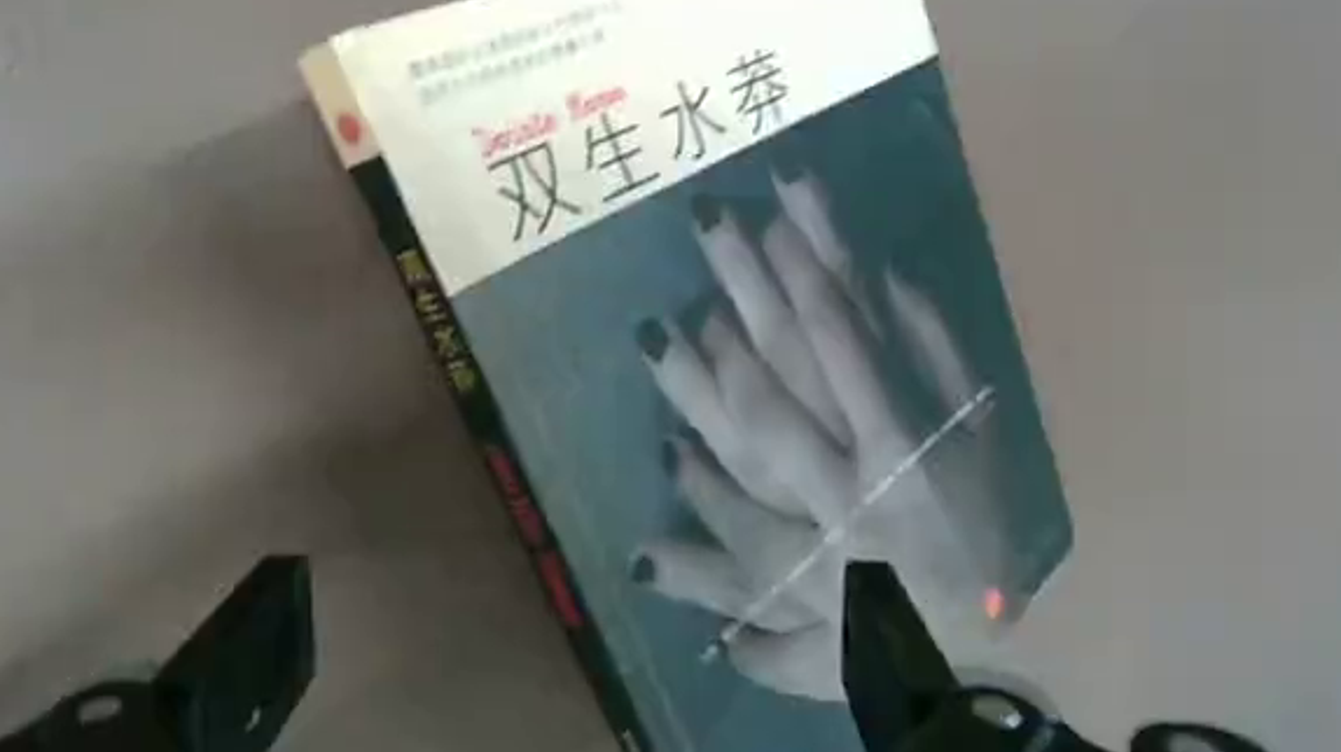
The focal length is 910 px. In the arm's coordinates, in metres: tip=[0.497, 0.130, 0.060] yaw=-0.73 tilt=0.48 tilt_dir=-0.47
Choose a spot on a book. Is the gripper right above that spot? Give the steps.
Book: at (732, 384)
Where the gripper would land: (542, 542)
Error right in the image ≈ 0.050 m
Error up in the image ≈ 0.026 m
Image right, in the arm's axes = (cos(yaw), sin(yaw)) = (cos(-0.73), sin(-0.73)) = (0.745, -0.667)
Image up, in the arm's axes = (-sin(yaw), cos(yaw)) = (0.667, 0.745)
Move = error right × image right + error up × image up = 0.050 × (0.745, -0.667) + 0.026 × (0.667, 0.745) = (0.055, -0.014) m
New position = tip + move = (0.497, 0.130) + (0.055, -0.014) = (0.552, 0.116) m
Length of the move = √(0.055² + (-0.014)²) = 0.057 m
Lined up (within 0.02 m)? 0.057 ≥ 0.02, so no
